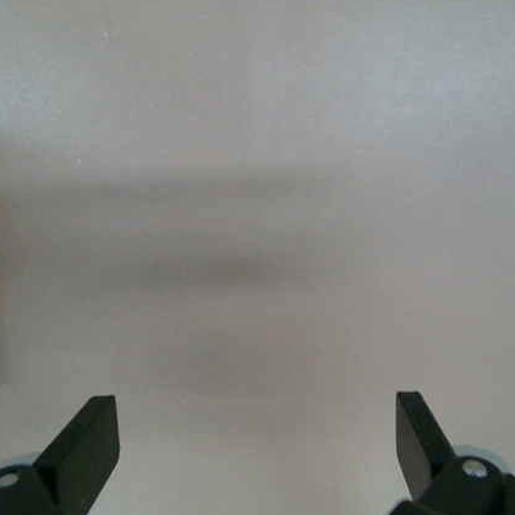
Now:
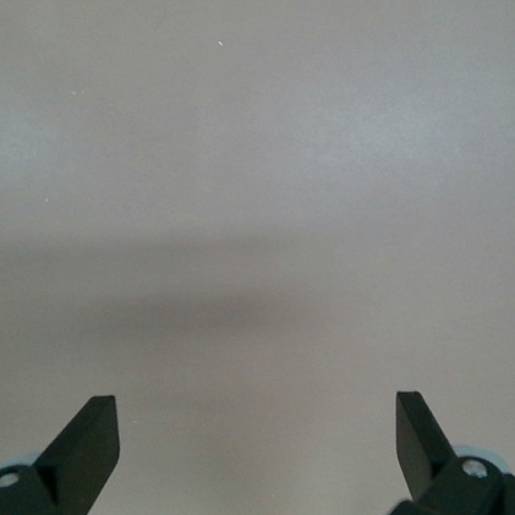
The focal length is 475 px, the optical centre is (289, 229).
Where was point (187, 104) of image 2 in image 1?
[239, 46]
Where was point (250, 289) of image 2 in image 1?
[310, 263]
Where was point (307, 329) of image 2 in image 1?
[375, 310]
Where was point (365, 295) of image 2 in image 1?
[443, 273]
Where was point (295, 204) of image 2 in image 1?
[365, 167]
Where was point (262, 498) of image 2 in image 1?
[318, 484]
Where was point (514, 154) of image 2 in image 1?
out of view
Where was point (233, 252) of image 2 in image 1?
[291, 222]
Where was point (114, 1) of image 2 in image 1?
out of view
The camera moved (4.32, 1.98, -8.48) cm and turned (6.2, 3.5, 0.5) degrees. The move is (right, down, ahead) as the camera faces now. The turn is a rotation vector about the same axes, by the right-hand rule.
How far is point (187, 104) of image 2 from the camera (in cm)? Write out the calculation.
In image 1: (239, 46)
Lens distortion: small
With the camera's turn undone = (239, 46) rotated by (-6.2, -3.5, -0.5) degrees = (210, 102)
Parallax in x = 210 - 187 = 23 px
Pixels from centre = 210 - 289 = -79 px
Depth = (focal length * move right - pixels from centre * move ahead) / parallax = (475 * 4.32 - (-79) * (-8.48)) / 23 = (2052 - 669.92) / 23 = 1382.08 / 23 = 60.1 cm
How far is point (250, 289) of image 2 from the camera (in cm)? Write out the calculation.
In image 1: (310, 263)
Lens distortion: small
With the camera's turn undone = (310, 263) rotated by (-6.2, -3.5, -0.5) degrees = (282, 315)
Parallax in x = 282 - 250 = 32 px
Pixels from centre = 282 - 289 = -7 px
Depth = (focal length * move right - pixels from centre * move ahead) / parallax = (475 * 4.32 - (-7) * (-8.48)) / 32 = (2052 - 59.36) / 32 = 1992.64 / 32 = 62.3 cm
